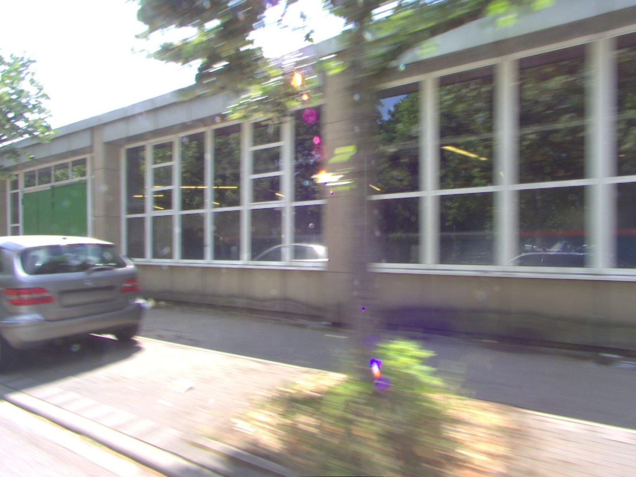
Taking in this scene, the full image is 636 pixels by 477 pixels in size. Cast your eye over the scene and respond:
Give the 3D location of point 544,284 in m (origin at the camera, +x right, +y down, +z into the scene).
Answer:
(3.11, 0.60, 5.15)

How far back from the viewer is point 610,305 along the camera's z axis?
186 inches

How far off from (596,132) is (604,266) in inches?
67.9

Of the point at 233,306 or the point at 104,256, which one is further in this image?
the point at 233,306

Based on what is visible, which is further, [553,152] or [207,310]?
[553,152]

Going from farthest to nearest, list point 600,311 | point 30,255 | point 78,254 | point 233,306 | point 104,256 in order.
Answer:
point 233,306
point 78,254
point 104,256
point 30,255
point 600,311

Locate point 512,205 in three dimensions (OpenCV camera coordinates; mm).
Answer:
(2861, -463, 5574)

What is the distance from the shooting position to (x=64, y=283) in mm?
5158

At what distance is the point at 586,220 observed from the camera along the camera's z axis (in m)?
5.05

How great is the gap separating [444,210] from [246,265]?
432 cm

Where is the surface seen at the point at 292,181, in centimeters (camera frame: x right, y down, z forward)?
(-49, -109, 791)

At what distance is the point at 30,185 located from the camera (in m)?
14.8

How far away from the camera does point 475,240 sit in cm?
683

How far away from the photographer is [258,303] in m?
8.19

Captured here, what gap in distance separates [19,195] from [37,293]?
46.1 ft

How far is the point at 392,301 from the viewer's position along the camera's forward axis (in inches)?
253

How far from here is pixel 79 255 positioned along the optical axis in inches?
272

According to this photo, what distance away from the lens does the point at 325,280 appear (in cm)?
679

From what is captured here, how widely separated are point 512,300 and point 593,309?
3.19ft

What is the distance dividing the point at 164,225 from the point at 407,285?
22.6ft

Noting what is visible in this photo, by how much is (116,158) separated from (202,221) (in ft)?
11.3

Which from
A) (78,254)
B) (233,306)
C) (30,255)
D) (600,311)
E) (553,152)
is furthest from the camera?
(553,152)

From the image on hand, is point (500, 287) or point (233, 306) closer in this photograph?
point (500, 287)
